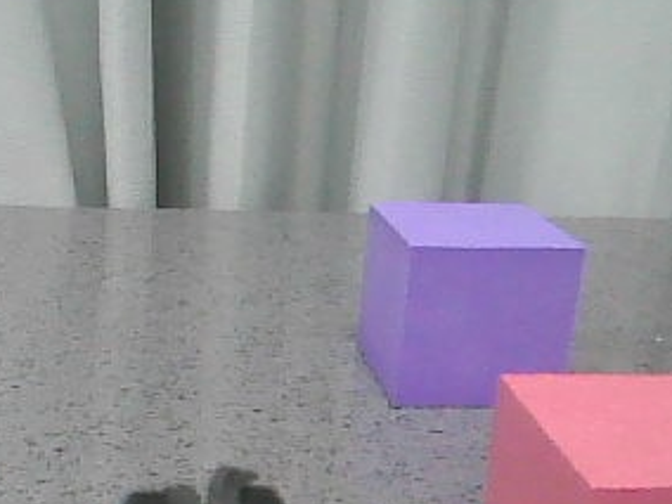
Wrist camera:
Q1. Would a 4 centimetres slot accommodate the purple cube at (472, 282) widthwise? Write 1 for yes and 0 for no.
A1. 0

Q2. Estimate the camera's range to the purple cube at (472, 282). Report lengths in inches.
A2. About 15.6 inches.

